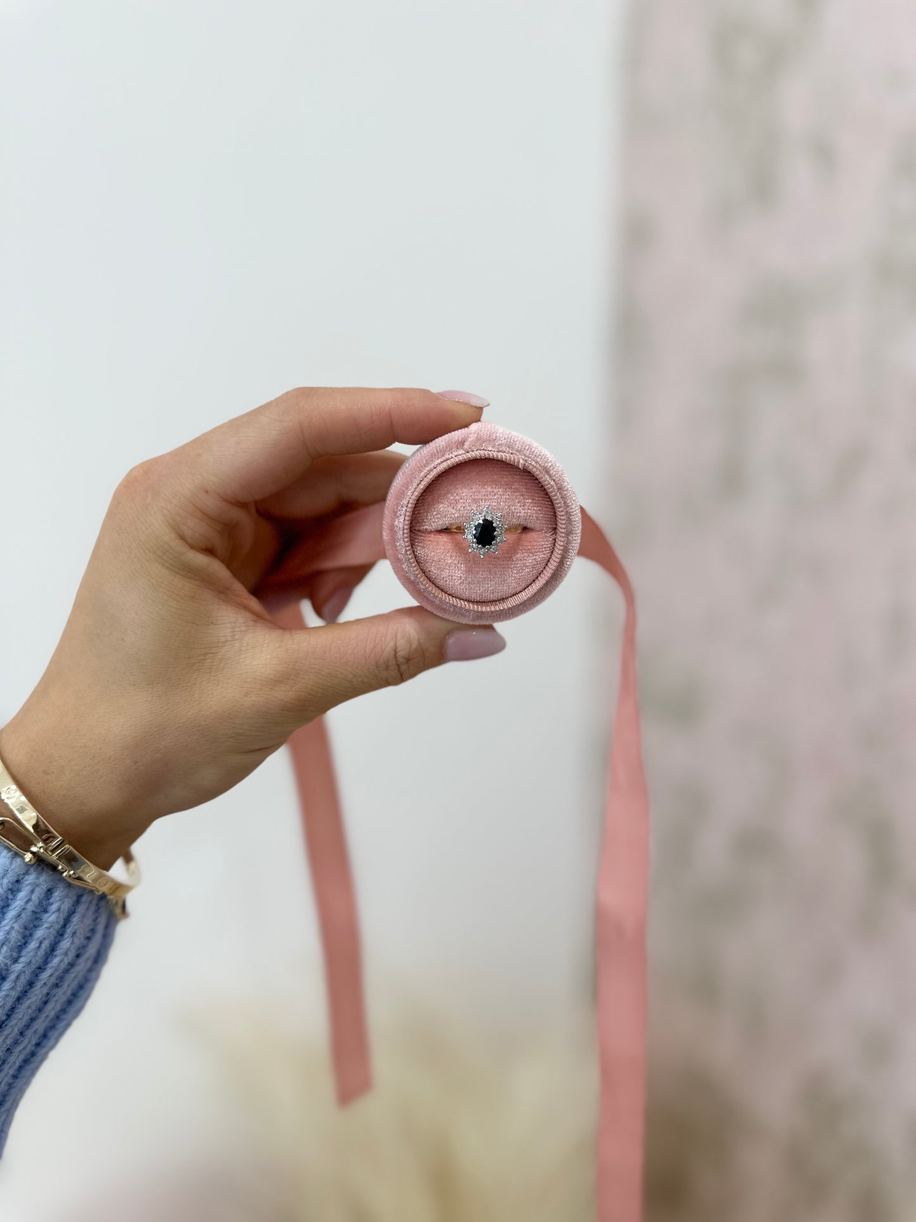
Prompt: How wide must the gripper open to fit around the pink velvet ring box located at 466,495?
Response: 4.8 centimetres

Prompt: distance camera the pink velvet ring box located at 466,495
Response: 30.0 centimetres

